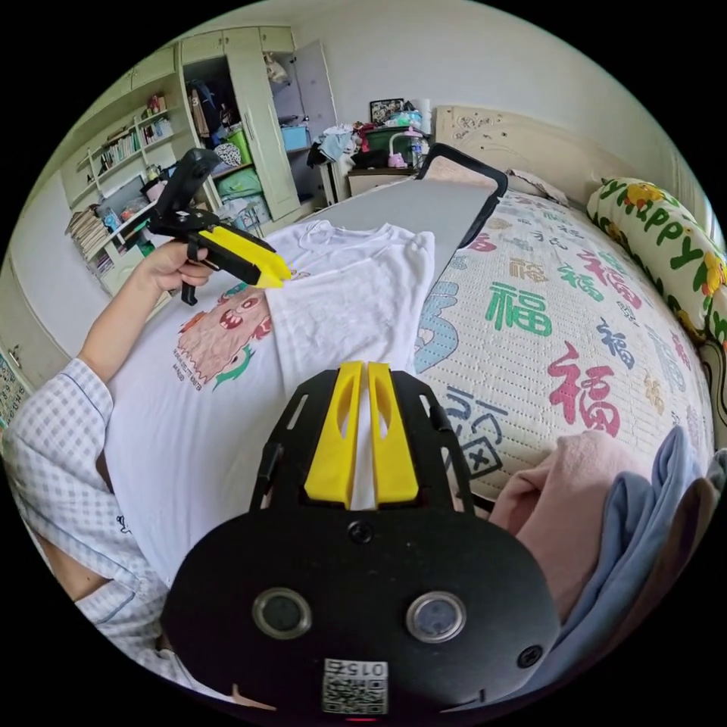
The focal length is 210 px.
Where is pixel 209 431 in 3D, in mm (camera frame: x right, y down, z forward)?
(-172, 70, 195)

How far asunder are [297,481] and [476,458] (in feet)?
0.547

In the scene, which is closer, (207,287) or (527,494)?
(527,494)

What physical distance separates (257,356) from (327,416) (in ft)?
0.675

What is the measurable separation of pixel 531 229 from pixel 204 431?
35.99 inches

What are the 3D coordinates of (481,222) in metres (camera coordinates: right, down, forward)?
(0.337, -0.417, 0.473)

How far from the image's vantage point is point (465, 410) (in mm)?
192

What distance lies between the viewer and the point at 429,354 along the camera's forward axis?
0.235m

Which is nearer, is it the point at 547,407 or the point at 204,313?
the point at 547,407

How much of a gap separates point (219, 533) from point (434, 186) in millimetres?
1317

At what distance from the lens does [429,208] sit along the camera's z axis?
552 millimetres

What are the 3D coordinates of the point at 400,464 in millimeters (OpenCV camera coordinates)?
(12, 32, 66)

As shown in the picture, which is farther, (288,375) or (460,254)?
(460,254)

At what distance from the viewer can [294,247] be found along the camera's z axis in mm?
446

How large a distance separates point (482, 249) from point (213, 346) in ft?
1.762

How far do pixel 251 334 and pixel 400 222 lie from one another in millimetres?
463

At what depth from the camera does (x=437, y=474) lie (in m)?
0.062

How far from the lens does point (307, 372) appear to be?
225mm

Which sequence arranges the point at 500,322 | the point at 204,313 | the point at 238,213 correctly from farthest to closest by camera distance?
the point at 238,213
the point at 204,313
the point at 500,322

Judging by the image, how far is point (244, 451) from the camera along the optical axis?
7.04 inches

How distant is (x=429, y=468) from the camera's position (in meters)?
0.064

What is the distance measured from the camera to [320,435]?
76 mm

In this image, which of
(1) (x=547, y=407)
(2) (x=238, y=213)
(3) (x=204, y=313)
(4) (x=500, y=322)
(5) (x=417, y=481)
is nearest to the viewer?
(5) (x=417, y=481)
